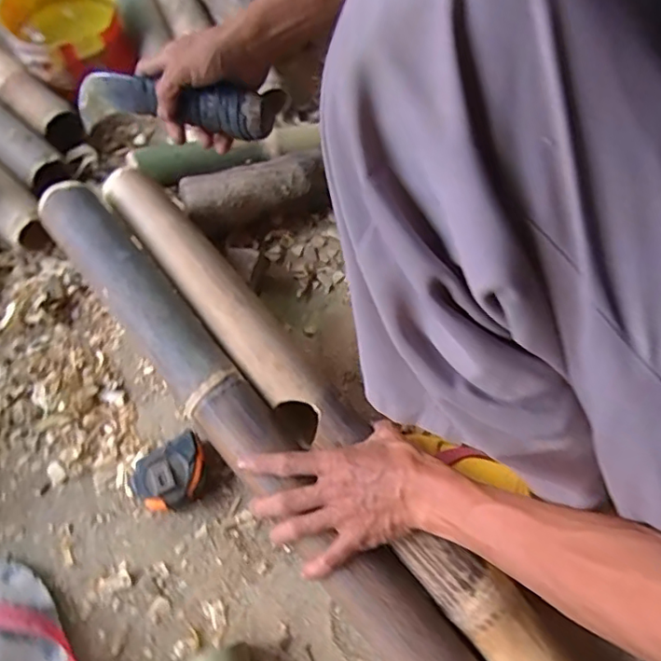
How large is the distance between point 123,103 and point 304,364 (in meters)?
0.296

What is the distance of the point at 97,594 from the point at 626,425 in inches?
18.39

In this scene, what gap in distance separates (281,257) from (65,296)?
0.235m

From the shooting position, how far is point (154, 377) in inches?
23.26

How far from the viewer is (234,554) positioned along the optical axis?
515mm

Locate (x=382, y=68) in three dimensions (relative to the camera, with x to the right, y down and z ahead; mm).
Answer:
(15, -76, 167)

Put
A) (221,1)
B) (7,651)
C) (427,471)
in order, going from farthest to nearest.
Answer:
(221,1) > (7,651) > (427,471)

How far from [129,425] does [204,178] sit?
0.880 feet

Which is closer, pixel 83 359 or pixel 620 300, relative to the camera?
pixel 620 300

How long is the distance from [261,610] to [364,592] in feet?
0.378

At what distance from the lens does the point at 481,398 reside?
0.228 metres

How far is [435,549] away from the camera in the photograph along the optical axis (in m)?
0.451

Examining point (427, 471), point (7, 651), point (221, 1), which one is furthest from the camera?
point (221, 1)

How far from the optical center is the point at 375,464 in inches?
17.35

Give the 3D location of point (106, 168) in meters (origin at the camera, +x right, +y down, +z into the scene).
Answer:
(-0.276, -0.200, 0.705)

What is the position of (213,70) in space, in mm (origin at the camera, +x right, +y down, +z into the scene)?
(-96, -214, 471)

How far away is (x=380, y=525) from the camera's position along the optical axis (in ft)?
1.422

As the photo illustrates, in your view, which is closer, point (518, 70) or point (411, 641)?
point (518, 70)

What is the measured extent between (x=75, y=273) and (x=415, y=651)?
0.497 meters

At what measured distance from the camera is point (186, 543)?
51.9cm

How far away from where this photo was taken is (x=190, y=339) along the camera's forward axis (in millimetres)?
509

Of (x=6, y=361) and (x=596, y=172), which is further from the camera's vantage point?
(x=6, y=361)

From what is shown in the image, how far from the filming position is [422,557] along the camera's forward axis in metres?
0.452
